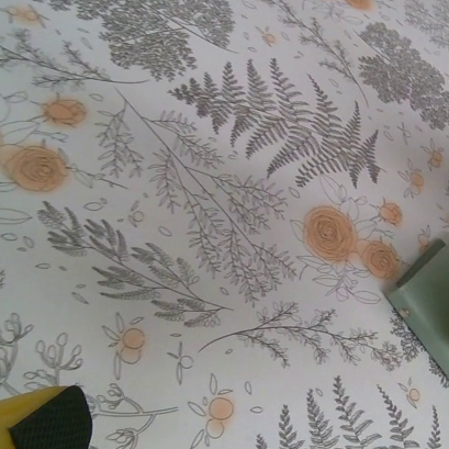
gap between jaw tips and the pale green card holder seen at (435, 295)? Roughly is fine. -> Estimated at 21 cm.
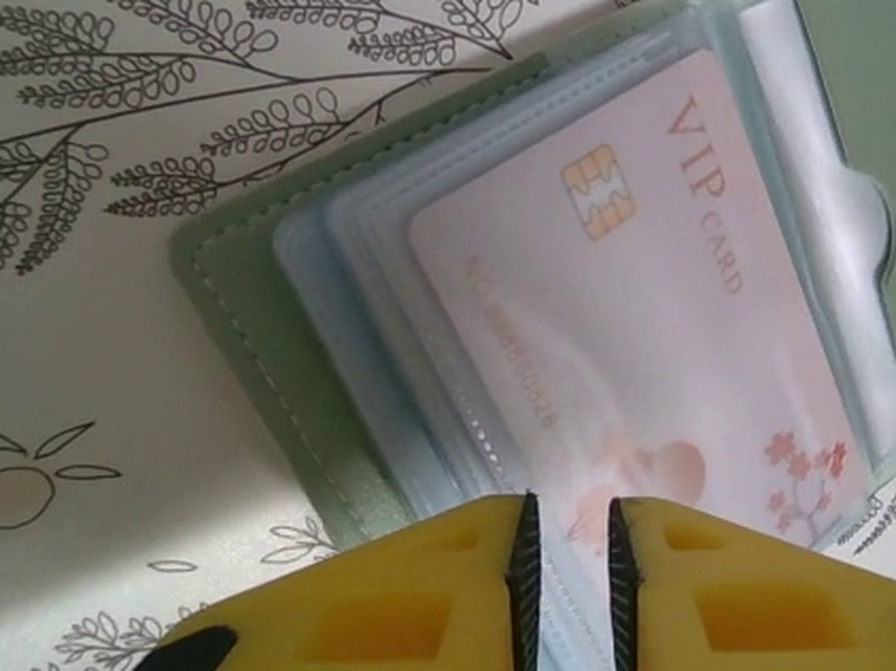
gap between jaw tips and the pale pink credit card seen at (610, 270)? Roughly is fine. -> Estimated at 4 cm.
